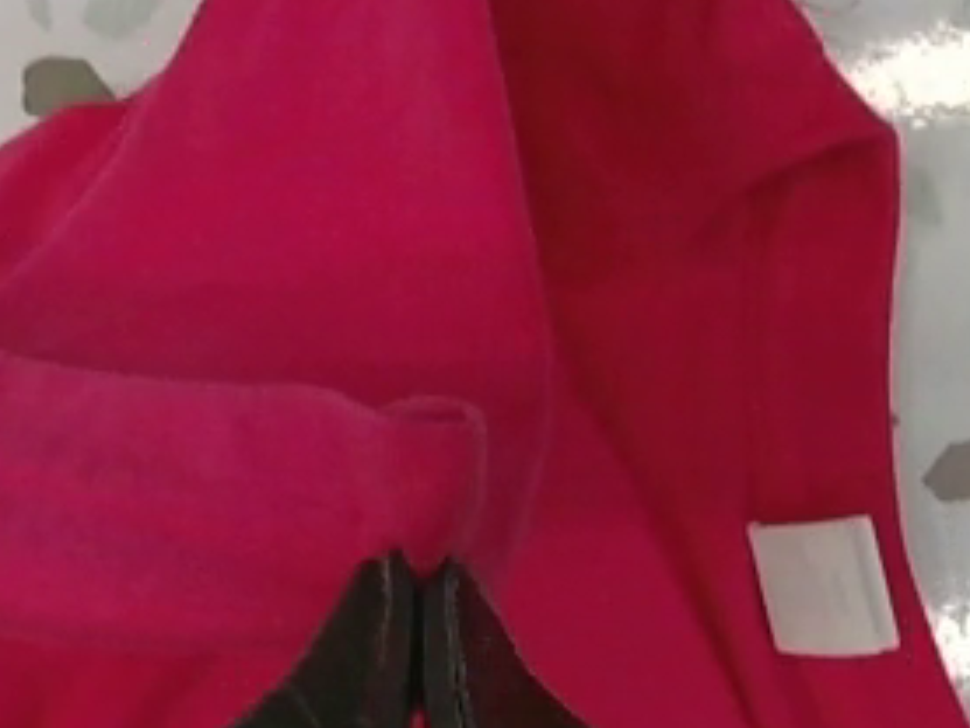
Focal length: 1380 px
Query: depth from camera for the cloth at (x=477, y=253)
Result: about 8.1 in
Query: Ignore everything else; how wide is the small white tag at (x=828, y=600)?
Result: about 0.9 in
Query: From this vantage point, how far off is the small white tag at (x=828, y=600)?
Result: about 10.1 in
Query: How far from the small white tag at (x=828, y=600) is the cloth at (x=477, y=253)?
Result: about 4.0 in
